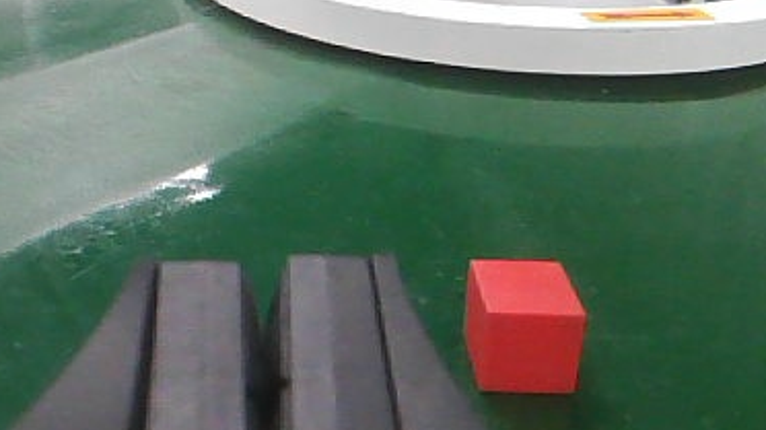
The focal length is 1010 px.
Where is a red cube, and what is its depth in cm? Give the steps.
Position in the image: (526, 319)
Endpoints: (526, 262), (526, 391)
Span in the image = 391 - 262 = 129 px
Actual span ~ 4.7 cm
Depth = focal length * actual span / span in the image = 1010 * 4.7 / 129 = 36.8 cm
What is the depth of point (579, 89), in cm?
64.2
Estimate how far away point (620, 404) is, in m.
0.37
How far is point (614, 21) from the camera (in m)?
0.65
